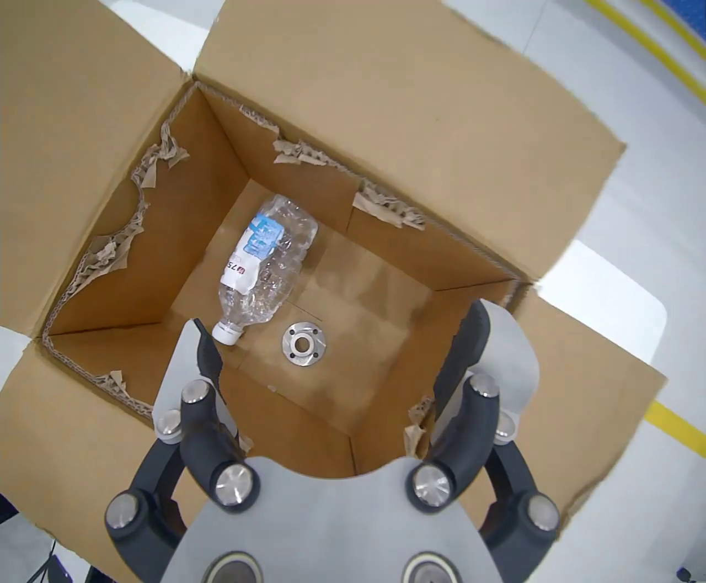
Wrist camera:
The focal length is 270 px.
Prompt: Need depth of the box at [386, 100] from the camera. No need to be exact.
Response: approx. 0.18 metres

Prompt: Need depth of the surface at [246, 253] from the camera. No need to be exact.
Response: approx. 0.29 metres

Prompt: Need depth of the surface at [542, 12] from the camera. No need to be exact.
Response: approx. 1.06 metres

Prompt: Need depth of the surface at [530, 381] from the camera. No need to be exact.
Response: approx. 0.08 metres

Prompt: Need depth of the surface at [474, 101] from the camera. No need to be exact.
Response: approx. 0.18 metres

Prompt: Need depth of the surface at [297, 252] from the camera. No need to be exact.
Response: approx. 0.31 metres

